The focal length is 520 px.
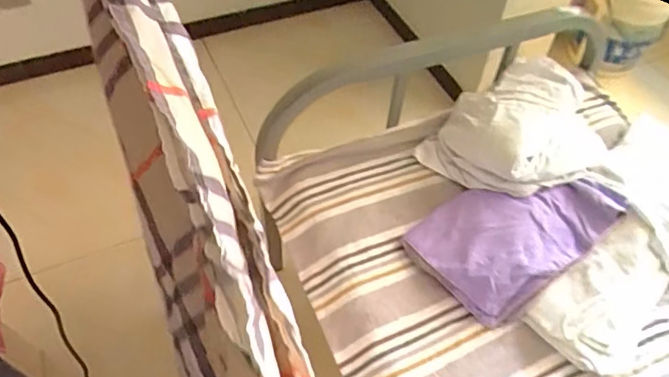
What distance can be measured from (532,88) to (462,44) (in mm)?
187

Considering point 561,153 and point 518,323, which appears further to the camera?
point 561,153

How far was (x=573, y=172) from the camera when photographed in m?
1.035

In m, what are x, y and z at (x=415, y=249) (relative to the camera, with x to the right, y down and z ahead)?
(0.159, 0.118, 1.001)

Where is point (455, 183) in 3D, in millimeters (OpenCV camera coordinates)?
(254, -10, 1069)

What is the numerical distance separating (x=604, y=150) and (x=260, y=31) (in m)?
1.320

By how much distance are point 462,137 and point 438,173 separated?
0.090 meters

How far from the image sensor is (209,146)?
1.193 ft

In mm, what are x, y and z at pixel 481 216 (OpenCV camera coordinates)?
(290, 55, 1010)

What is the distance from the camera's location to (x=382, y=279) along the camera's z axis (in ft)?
3.164

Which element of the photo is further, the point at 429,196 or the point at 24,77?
the point at 24,77

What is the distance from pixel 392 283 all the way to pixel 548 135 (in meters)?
0.431

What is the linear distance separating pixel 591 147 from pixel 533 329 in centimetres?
42.4

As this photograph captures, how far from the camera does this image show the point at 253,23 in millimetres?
2127

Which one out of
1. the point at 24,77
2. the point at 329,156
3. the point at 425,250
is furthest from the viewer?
the point at 24,77

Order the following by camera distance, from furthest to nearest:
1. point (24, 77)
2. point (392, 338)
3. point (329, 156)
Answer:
point (24, 77)
point (329, 156)
point (392, 338)

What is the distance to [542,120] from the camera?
1032 millimetres

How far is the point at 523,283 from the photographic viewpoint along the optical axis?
0.904 m

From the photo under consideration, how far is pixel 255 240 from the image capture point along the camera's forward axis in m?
0.360

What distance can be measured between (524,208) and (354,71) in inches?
16.72

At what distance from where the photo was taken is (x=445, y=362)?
87.4 centimetres

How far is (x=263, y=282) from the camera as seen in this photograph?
35.8 centimetres
